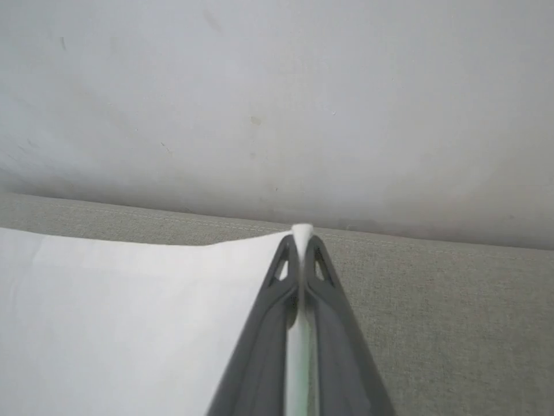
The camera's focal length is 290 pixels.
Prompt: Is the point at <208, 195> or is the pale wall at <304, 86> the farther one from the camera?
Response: the point at <208, 195>

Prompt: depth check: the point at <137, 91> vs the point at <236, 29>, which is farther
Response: the point at <137, 91>

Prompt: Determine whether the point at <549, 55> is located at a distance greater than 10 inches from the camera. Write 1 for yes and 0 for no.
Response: 0

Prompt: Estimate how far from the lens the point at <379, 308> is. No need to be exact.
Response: 8 inches

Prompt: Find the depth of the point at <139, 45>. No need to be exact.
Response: 8 inches

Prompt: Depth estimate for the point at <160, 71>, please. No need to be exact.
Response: 9 inches

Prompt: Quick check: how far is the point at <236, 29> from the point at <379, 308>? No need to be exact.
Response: 8 inches

